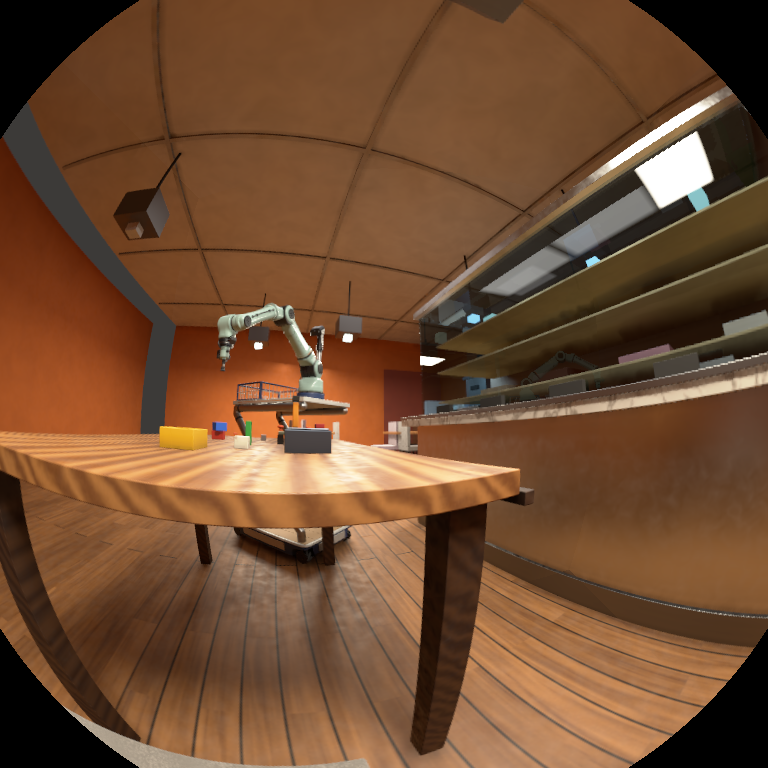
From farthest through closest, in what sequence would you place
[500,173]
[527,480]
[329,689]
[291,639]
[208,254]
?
[208,254] > [500,173] > [527,480] > [291,639] > [329,689]

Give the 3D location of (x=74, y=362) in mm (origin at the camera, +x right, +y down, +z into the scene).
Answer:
(-5214, -362, 2461)

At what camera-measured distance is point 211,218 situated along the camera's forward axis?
254.9cm

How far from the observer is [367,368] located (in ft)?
24.31

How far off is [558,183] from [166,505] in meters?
3.63

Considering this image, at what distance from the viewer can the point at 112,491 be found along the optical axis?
15.3cm

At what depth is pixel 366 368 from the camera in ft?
24.28

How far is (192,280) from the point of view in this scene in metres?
3.87

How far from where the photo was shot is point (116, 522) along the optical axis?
1.12m

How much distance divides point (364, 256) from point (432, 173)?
1.78 metres

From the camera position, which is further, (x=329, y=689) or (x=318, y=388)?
(x=318, y=388)

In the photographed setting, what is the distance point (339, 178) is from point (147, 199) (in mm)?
1888

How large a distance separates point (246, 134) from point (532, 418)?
3069 mm

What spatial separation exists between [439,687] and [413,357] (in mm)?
7861

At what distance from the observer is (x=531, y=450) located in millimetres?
1131

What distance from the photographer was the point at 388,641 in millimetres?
675

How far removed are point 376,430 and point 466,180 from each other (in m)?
6.11

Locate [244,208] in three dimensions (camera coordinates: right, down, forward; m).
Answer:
(-1.673, -2.105, 2.524)

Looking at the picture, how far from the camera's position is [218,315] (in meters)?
5.47

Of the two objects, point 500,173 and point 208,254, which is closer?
point 500,173

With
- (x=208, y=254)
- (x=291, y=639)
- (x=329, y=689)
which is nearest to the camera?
(x=329, y=689)

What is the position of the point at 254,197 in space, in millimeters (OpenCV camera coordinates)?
(-1479, -2129, 2383)

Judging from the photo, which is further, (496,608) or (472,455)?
(472,455)
